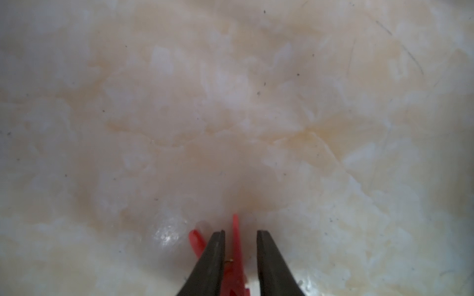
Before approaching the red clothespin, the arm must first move 4 millimetres to the left and 33 millimetres down.
